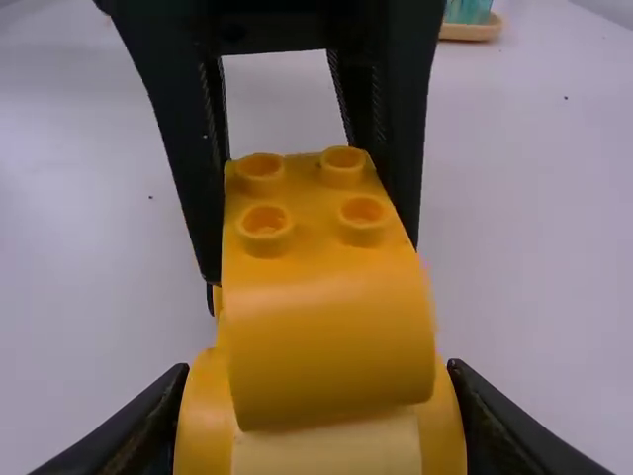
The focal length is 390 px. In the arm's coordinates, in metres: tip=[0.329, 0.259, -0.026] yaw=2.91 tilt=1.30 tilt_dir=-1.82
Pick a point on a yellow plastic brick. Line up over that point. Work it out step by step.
Yellow plastic brick: at (326, 299)
Where the gripper would land: (320, 384)
Gap right in the image ~ -0.002 m
Gap up in the image ~ -0.007 m (measured parallel to the ground, though from here the point appears above the landing spot)
Image right, in the arm's axes = (cos(yaw), sin(yaw)) = (cos(2.91), sin(2.91)) = (-0.973, 0.230)
Image up, in the arm's axes = (-sin(yaw), cos(yaw)) = (-0.230, -0.973)
Move = gap right * image right + gap up * image up = -0.002 * (-0.973, 0.230) + (-0.007) * (-0.230, -0.973) = (0.004, 0.006) m
New position = tip + move = (0.329, 0.259) + (0.004, 0.006) = (0.333, 0.265) m
Length of the move = sqrt(0.004**2 + 0.006**2) = 0.007 m
Already lined up (within 0.02 m)? 0.007 < 0.02, so yes
